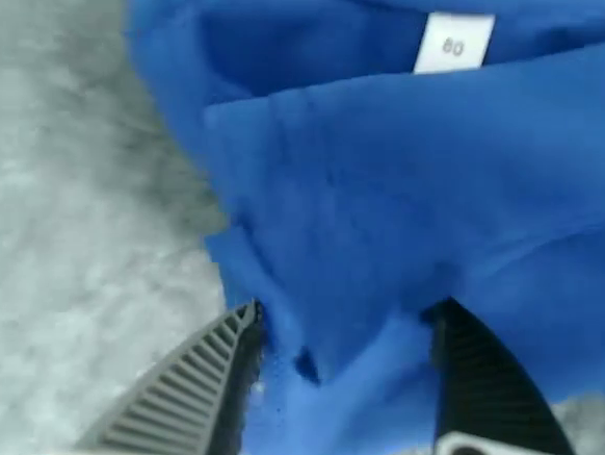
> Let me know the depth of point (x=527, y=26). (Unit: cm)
10.6
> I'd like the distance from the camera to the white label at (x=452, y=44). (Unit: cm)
10.9
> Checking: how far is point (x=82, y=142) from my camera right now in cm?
11.9
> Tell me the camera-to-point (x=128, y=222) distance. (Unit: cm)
12.7
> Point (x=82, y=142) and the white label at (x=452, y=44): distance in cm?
9.3
